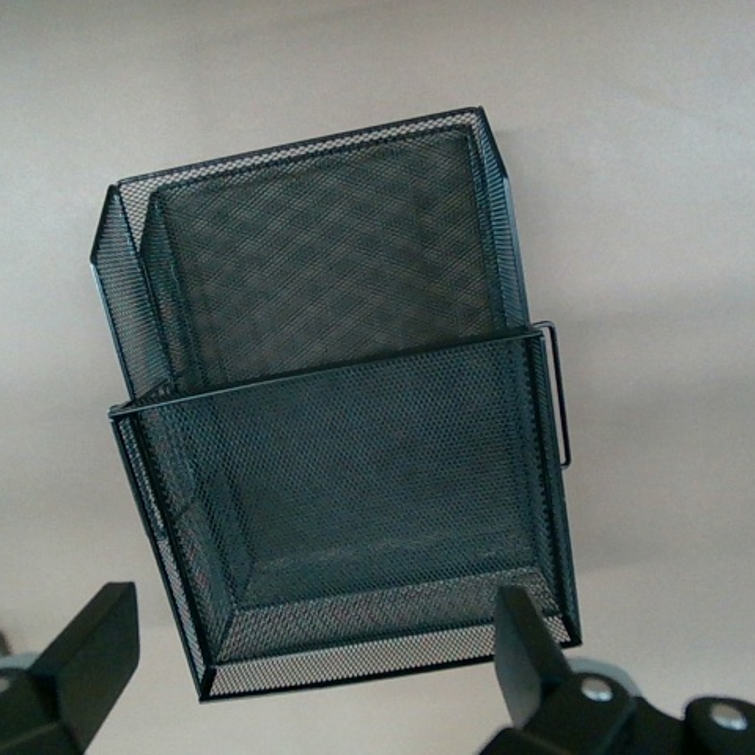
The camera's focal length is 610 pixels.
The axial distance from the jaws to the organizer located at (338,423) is 332 mm.
